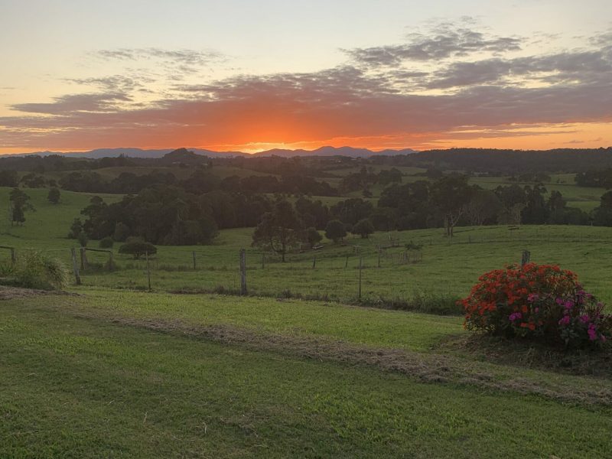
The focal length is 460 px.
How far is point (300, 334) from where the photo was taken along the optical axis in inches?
417

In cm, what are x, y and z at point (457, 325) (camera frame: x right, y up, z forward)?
(441, -279, 1348)

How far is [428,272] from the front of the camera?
108ft

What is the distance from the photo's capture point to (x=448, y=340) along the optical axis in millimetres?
10742

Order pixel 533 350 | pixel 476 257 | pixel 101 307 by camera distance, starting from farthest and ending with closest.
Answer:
pixel 476 257 → pixel 101 307 → pixel 533 350

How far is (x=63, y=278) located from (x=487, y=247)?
40.1m

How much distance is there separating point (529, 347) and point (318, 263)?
3553 centimetres

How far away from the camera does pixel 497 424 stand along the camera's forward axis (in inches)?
241

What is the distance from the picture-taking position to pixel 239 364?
27.3 ft

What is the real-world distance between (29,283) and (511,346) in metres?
16.5

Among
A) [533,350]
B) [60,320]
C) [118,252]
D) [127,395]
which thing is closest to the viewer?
[127,395]

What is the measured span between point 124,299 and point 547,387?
42.8ft

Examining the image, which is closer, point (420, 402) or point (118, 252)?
point (420, 402)

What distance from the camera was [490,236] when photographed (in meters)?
55.4

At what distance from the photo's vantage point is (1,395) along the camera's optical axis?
669 cm

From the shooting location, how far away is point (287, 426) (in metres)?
5.96

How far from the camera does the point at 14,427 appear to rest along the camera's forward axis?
5816 millimetres

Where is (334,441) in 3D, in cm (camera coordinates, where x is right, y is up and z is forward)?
(35, -259, 565)

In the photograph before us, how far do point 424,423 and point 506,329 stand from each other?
4.67m

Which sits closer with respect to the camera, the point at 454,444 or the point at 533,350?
the point at 454,444

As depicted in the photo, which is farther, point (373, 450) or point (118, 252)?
point (118, 252)

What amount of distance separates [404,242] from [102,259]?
35622mm

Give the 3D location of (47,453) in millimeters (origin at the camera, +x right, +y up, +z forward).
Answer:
(-2956, -2554, 5297)
